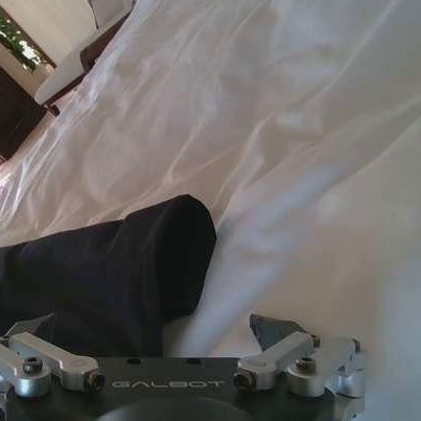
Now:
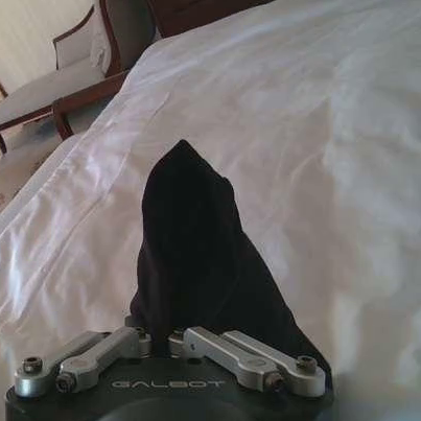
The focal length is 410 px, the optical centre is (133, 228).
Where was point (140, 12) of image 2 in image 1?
out of view
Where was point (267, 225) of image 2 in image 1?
[209, 77]
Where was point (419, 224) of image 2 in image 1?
[344, 21]
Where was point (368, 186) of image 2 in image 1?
[305, 6]
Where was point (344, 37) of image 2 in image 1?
out of view
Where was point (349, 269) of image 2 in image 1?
[271, 89]
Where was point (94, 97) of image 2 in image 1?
hidden
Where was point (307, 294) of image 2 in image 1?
[230, 124]
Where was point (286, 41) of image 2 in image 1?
out of view
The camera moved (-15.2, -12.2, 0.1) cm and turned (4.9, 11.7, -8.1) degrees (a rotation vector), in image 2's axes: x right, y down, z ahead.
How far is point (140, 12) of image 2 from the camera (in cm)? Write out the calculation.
In image 1: out of view, so can't triangulate
Depth: about 304.0 cm
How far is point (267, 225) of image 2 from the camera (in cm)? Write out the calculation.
In image 1: (209, 77)
Lens distortion: small
Without the rotation = (209, 77) rotated by (-4.9, -11.7, 8.1) degrees = (141, 124)
Parallax in x = 141 - 267 = -126 px
Pixels from centre = 141 - 133 = 8 px
Depth = (focal length * move right - pixels from centre * move ahead) / parallax = (410 * (-15.2) - 8 * 0.1) / (-126) = (-6232 - 0.8) / (-126) = -6232.8 / (-126) = 49.5 cm
